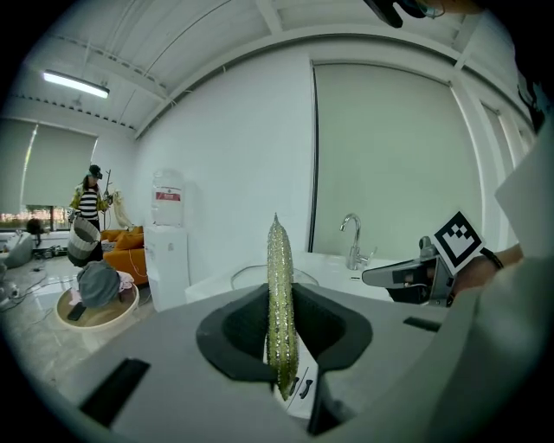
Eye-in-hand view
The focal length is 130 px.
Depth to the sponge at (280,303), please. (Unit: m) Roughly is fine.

0.09 m

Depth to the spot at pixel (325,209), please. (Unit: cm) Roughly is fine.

80 cm

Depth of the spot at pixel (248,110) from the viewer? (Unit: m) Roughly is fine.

0.85 m

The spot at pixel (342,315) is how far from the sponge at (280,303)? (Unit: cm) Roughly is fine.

5 cm

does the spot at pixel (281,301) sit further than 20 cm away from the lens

No

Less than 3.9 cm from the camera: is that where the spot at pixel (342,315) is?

No

